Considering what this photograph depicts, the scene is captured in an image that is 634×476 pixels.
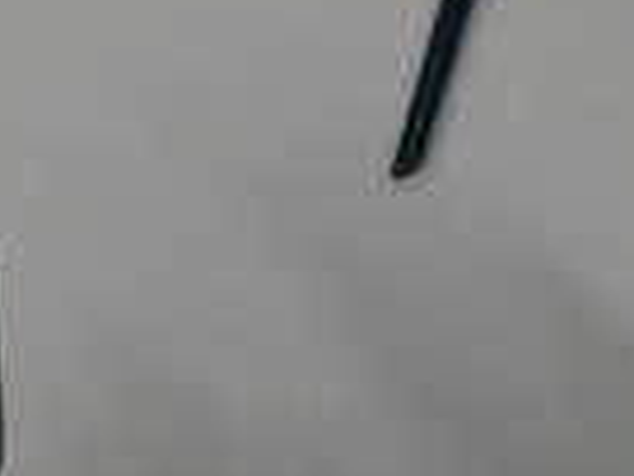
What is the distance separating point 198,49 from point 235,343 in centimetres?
6.7

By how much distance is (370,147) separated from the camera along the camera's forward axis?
0.619 feet

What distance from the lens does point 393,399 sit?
159 millimetres

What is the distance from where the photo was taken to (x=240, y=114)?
0.631ft

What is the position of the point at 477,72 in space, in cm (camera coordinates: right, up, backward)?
(3.1, 3.2, -20.0)

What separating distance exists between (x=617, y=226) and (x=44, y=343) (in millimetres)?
100

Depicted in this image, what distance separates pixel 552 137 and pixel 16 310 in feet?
0.33

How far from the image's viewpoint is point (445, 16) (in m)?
0.20

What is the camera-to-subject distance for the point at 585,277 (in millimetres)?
173

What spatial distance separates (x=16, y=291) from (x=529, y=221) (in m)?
0.09

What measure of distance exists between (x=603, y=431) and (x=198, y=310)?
67mm

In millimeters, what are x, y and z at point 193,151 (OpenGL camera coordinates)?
(-23, 16, -187)

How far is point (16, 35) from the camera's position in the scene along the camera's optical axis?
0.20m

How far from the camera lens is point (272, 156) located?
18.7cm

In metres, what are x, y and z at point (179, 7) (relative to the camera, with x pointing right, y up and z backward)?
(-0.029, 0.048, -0.209)

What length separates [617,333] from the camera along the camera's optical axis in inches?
6.58

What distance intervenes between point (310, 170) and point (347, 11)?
4.3cm

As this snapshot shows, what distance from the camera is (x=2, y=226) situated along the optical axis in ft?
0.58
